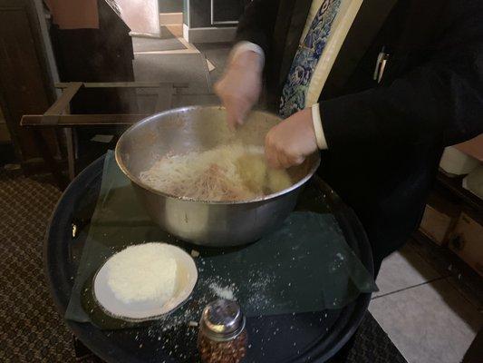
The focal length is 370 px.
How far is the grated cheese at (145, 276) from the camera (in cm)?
82.0
